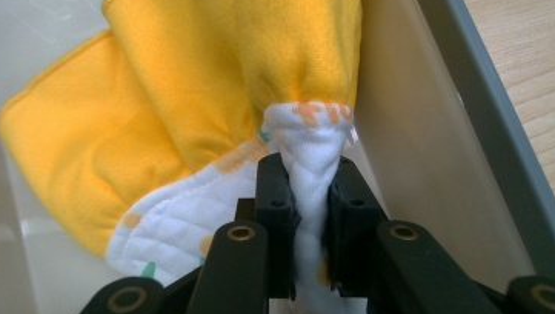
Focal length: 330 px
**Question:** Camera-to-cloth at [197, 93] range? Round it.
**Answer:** 0.11 meters.

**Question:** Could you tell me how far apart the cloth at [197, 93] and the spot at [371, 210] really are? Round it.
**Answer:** 0.07 meters.

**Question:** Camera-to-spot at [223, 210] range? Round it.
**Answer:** 0.11 meters.

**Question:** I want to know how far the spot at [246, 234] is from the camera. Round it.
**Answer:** 0.07 meters.

